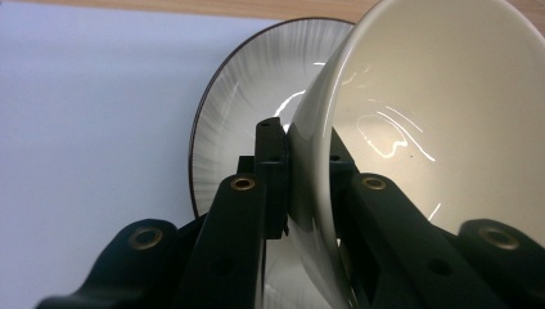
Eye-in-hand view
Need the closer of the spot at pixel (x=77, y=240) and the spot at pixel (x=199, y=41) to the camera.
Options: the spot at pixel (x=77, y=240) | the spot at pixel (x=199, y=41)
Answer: the spot at pixel (x=77, y=240)
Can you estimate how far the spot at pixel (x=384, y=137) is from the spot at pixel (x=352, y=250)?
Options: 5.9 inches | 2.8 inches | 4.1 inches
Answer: 4.1 inches
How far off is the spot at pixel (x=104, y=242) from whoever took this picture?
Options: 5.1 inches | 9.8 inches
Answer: 5.1 inches
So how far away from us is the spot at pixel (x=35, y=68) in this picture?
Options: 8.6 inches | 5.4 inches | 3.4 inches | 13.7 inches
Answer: 5.4 inches
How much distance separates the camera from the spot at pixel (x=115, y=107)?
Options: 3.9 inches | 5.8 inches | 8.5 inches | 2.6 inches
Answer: 5.8 inches
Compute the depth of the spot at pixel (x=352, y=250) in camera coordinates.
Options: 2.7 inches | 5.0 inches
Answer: 2.7 inches
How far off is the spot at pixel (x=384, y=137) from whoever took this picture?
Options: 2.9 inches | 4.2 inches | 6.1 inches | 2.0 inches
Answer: 6.1 inches
